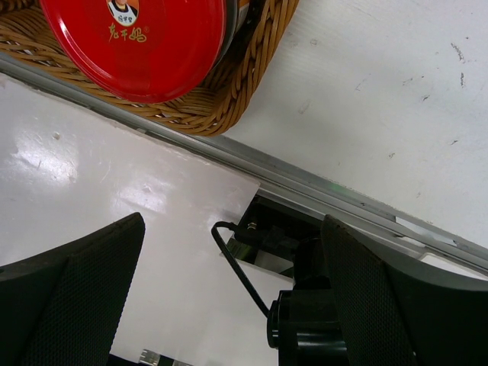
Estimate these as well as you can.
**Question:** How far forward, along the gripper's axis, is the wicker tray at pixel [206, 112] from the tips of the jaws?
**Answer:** Approx. 9.8 cm

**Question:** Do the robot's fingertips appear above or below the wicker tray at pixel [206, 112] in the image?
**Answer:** Below

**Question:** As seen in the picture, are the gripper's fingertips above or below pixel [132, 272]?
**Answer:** Above

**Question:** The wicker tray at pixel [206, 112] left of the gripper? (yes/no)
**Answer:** Yes

